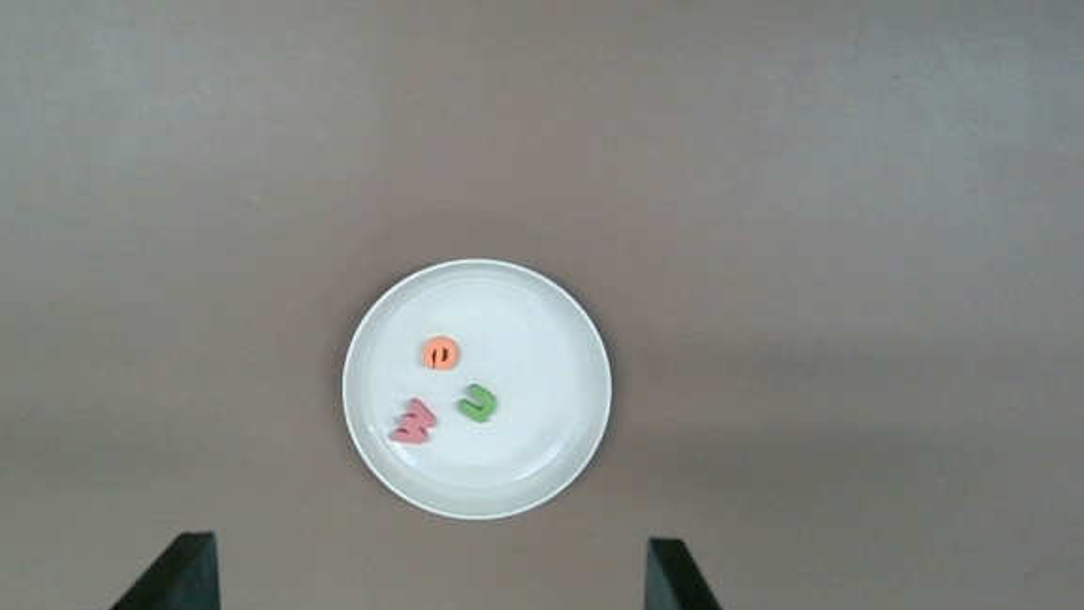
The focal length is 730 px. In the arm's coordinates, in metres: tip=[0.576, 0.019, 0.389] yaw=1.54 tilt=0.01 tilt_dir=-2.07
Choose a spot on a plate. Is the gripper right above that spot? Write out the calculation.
Plate: pixel (475, 347)
Going straight down, the gripper lands at: (470, 311)
Gap right in the image ≈ 0.003 m
Gap up in the image ≈ -0.028 m
Image right, in the arm's axes = (cos(yaw), sin(yaw)) = (cos(1.54), sin(1.54)) = (0.031, 1.000)
Image up, in the arm's axes = (-sin(yaw), cos(yaw)) = (-1.000, 0.031)
Move = gap right · image right + gap up · image up = 0.003 · (0.031, 1.000) + (-0.028) · (-1.000, 0.031) = (0.028, 0.002) m
Goal = tip + move = (0.576, 0.019) + (0.028, 0.002) = (0.604, 0.021) m
Distance to move = √(0.028² + 0.002²) = 0.028 m
Lined up (within 0.02 m)? 0.028 ≥ 0.02, so no
